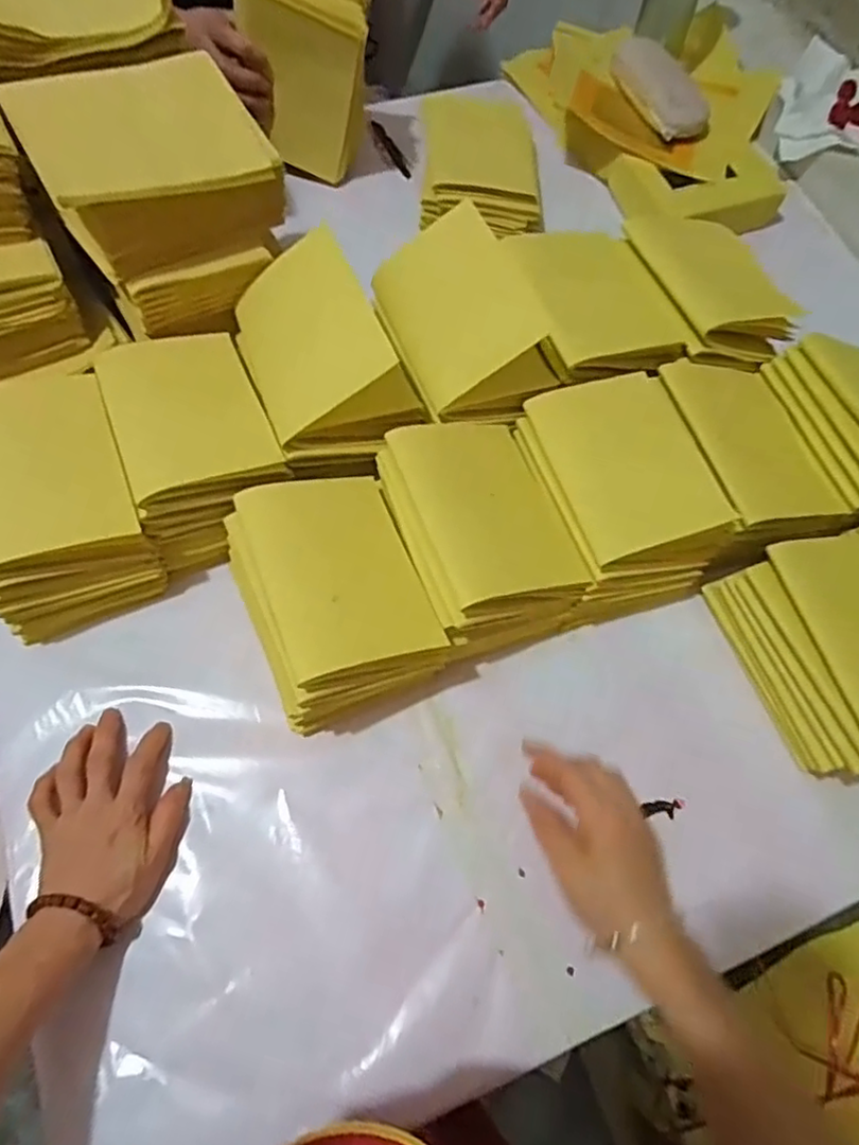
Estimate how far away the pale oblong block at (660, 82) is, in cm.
79.0
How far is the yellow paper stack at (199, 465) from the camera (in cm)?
56.1
